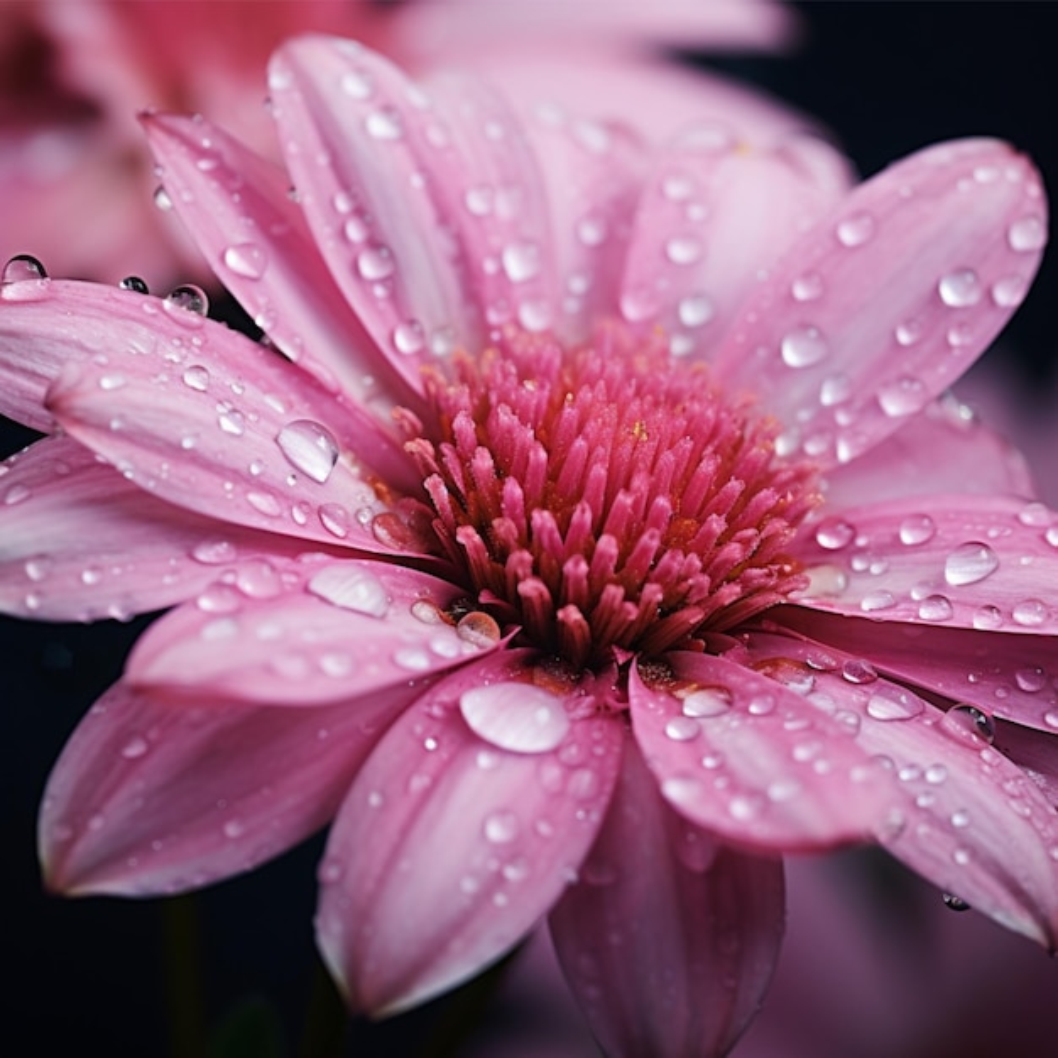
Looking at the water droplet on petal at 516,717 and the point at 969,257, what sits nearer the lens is the water droplet on petal at 516,717.
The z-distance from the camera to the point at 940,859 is 9.8 centimeters.
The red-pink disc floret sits 12.0 centimeters from the camera.
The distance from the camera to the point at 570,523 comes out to 11.6 centimeters.
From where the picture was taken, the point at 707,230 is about 13.5 centimeters away.
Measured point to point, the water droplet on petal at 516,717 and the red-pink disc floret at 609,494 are 2.1 centimeters apart.
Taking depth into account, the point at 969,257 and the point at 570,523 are 3.0 centimeters apart.
